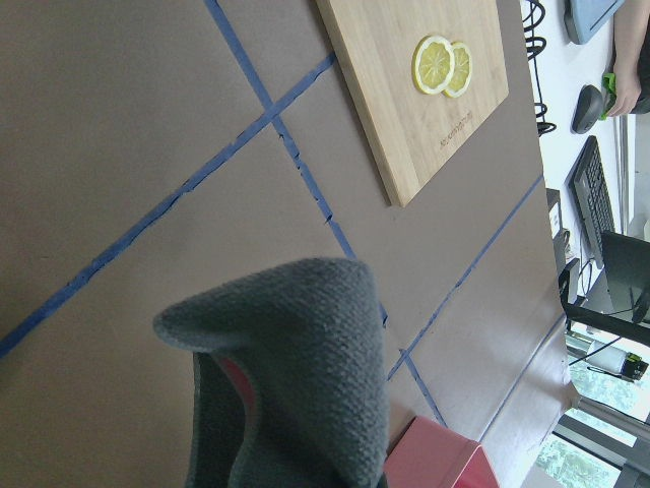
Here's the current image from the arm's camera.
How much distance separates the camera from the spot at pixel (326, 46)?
41.9cm.
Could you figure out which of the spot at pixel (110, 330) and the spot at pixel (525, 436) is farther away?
The spot at pixel (525, 436).
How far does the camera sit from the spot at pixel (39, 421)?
33.7cm.
